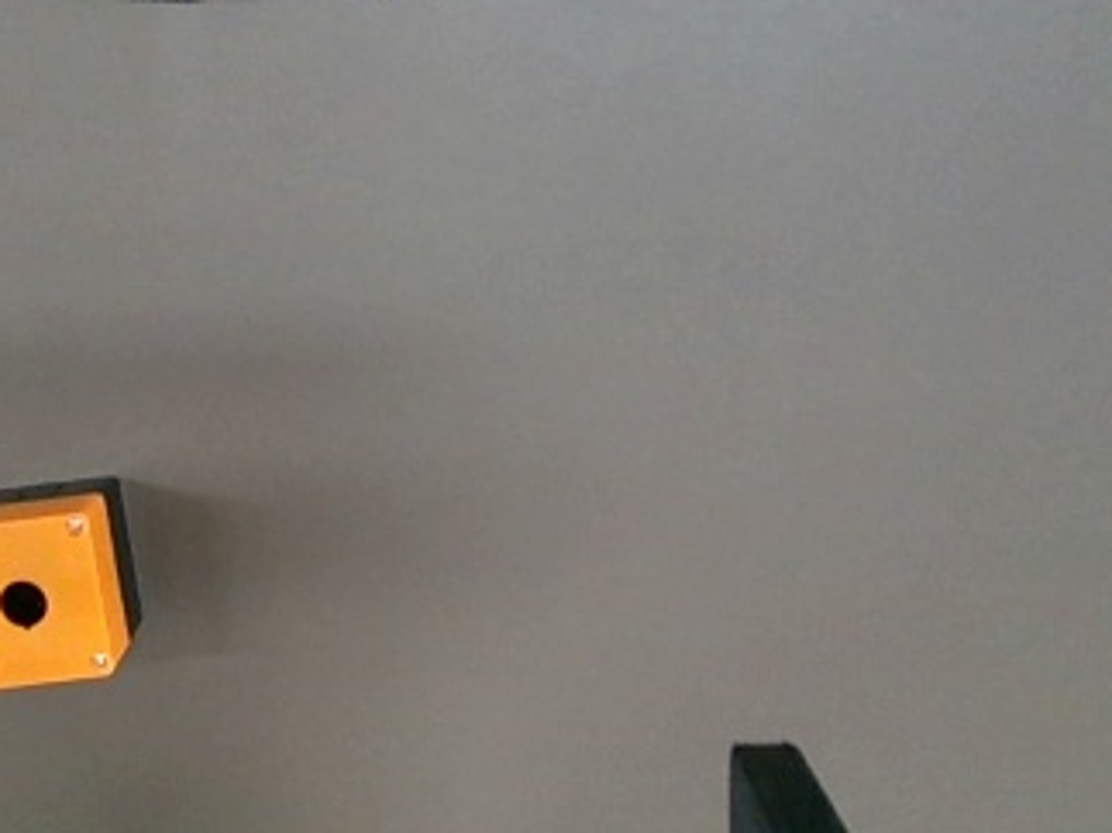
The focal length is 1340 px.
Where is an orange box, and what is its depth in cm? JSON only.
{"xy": [32, 559], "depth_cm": 60.0}
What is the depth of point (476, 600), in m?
0.669
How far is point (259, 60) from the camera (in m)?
0.634
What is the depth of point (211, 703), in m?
0.677
